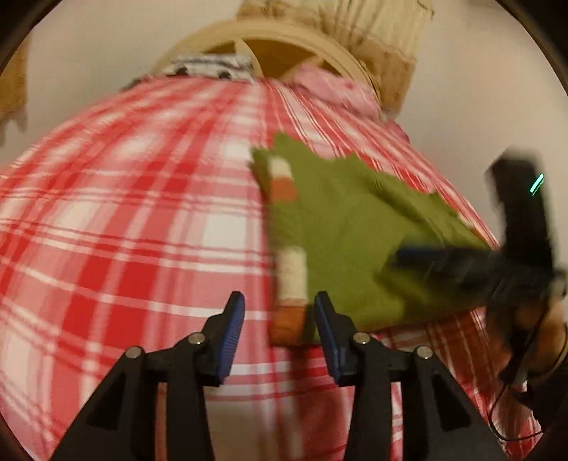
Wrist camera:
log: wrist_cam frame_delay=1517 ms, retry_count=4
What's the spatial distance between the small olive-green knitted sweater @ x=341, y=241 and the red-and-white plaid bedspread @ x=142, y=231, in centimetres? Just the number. 17.3
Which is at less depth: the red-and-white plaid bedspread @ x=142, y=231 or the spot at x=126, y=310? spot at x=126, y=310
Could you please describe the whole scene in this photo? A bed with a red-and-white plaid cover fills most of the view, with a curved headboard and some pillows at the far end. A green cloth item with a tan and brown edge lies on the bed. Black gripper fingers reach in from the bottom, and another dark, blurry mechanical part is at the right.
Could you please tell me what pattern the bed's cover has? Plaid
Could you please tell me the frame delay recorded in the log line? The recorded frame delay is 1517 ms.
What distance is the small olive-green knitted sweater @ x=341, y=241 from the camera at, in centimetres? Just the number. 18.8
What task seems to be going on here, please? Handling or folding a cloth item
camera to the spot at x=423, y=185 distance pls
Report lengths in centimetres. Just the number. 43.7
